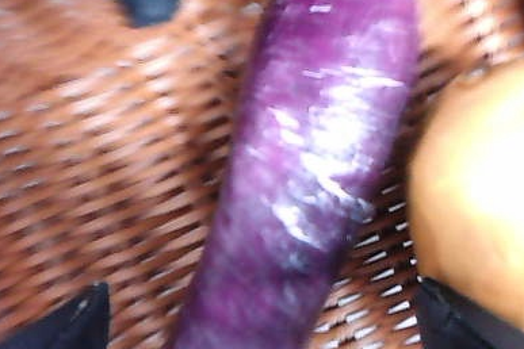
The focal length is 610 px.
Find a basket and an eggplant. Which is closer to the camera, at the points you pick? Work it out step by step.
Basket: pixel (27, 145), depth ~ 16.7 cm
Eggplant: pixel (331, 71), depth ~ 11.7 cm
Depths: 11.7 < 16.7
Closer to the camera: eggplant
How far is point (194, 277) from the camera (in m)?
0.12
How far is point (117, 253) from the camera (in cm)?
16.6
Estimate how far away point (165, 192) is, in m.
0.17
